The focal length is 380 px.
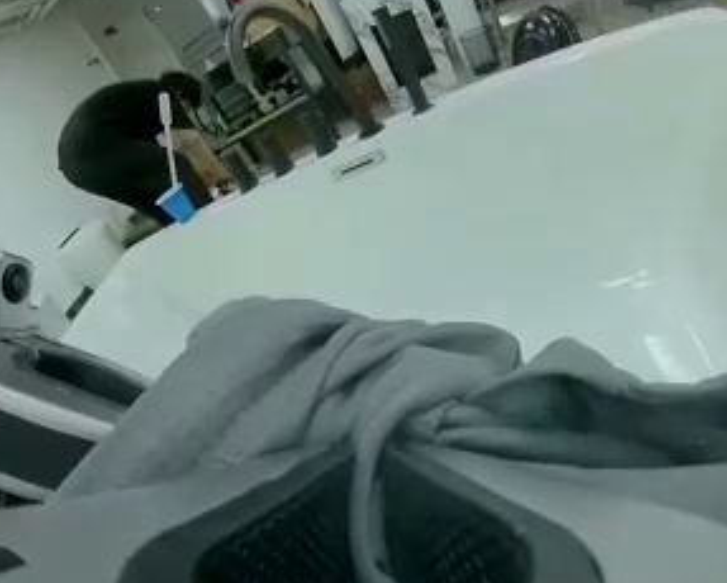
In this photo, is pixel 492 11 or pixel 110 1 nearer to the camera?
pixel 492 11

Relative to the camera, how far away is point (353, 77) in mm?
2574

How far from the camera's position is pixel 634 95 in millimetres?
502

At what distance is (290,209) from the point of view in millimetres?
750

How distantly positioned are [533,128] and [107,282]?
1.037m

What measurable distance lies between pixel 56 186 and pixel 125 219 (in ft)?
2.530

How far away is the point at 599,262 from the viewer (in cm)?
67.6

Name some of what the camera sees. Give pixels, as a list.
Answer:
- twisted strand (371, 518)

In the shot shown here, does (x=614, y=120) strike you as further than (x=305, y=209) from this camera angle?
No

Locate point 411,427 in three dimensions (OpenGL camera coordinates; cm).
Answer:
(1.3, -3.6, -10.0)

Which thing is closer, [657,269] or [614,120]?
[614,120]

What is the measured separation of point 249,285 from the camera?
0.885 m

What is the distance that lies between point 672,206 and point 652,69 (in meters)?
0.253

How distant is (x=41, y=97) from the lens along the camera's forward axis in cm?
282.9

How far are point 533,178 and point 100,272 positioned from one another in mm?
3502

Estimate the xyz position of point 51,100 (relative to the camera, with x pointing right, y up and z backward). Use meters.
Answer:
(-3.126, 1.832, -2.923)

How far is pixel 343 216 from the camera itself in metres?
0.737

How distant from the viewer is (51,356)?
14.3cm
